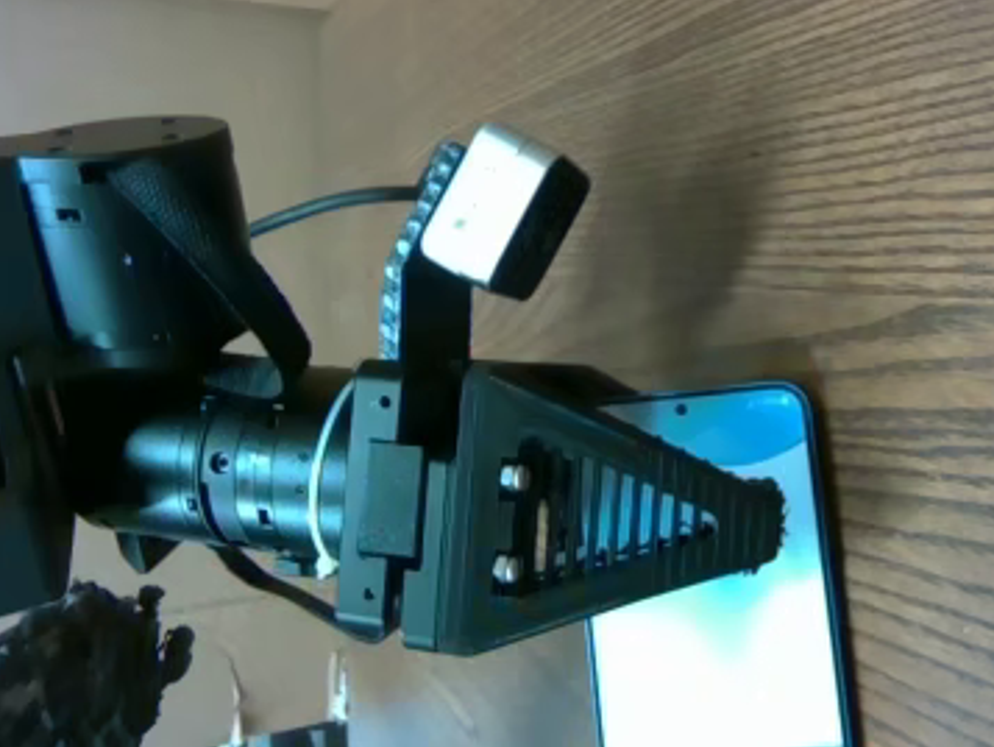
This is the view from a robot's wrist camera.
Prompt: How far are the pincers' tips from the phone near <714, 659>? Use m.
Response: About 0.228 m from the phone near <714, 659>.

